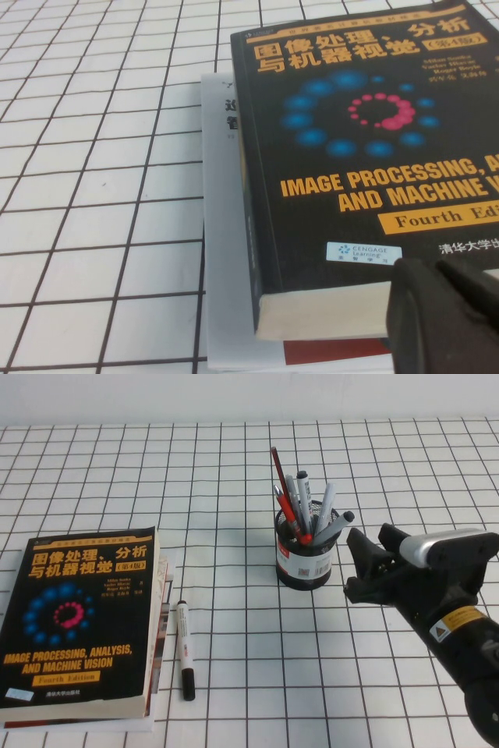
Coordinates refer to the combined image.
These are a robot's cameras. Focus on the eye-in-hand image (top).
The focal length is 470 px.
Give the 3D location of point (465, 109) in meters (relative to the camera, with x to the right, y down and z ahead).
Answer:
(0.120, -0.046, 0.267)

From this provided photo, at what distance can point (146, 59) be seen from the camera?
19.95 inches

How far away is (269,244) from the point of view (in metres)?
0.206

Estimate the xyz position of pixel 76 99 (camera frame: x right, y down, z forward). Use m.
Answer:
(-0.168, -0.088, 0.459)

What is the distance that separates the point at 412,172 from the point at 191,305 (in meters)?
0.140

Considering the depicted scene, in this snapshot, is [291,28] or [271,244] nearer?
[271,244]

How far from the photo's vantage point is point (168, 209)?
0.333m

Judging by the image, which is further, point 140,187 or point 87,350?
point 140,187

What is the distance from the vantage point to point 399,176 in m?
0.231

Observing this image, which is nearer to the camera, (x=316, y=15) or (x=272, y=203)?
(x=272, y=203)

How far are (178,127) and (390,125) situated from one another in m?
0.202

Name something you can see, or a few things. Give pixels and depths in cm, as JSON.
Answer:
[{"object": "black textbook", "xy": [367, 155], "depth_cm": 24.5}]

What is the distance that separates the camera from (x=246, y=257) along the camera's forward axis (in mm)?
274

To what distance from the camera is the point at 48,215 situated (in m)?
0.344

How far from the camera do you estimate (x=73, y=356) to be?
0.256 metres

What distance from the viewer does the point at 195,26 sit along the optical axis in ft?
1.815

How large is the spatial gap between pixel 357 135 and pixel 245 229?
0.084m

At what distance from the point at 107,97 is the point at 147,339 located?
27.5 centimetres
